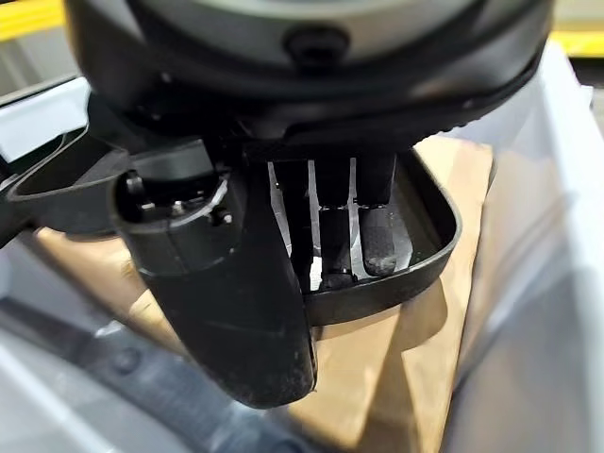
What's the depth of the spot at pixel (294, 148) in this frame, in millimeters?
Maybe 66 millimeters.
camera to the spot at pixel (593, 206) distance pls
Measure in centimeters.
Close to 8 centimeters.
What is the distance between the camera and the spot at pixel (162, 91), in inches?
Roughly 2 inches.
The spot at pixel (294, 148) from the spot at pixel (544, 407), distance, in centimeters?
Somewhere around 9 centimeters.
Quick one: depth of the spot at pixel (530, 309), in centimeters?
9 centimeters or so.
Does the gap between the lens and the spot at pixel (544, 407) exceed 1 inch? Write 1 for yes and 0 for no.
1
